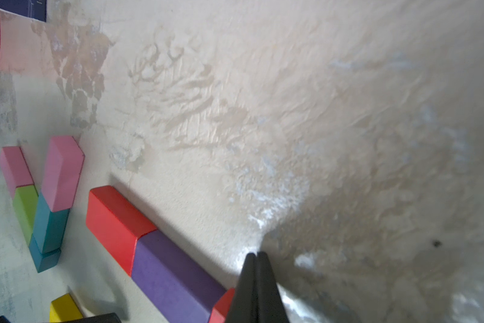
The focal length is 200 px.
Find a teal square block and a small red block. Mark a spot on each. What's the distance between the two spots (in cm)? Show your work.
Teal square block: pixel (50, 222), depth ≈ 19.4 cm
Small red block: pixel (116, 222), depth ≈ 13.3 cm
Gap in the image plane ≈ 10.8 cm
Depth gap = 19.4 − 13.3 = 6.1 cm
Total distance = √(gap in the image plane² + depth gap²) = √(10.8² + 6.1²) = 12.4 cm
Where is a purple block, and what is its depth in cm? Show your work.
Pixel: (183, 291)
Edges: (154, 305), (194, 261)
Apparent span = √((194 − 154)² + (305 − 261)²) = 59 px
Actual span ≈ 3.2 cm
Depth = focal length × actual span / apparent span = 200 × 3.2 / 59 = 10.8 cm
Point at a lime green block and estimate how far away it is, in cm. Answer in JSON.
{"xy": [25, 199], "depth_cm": 23.2}
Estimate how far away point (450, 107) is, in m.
0.06
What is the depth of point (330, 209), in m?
0.08
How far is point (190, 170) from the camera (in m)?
0.12
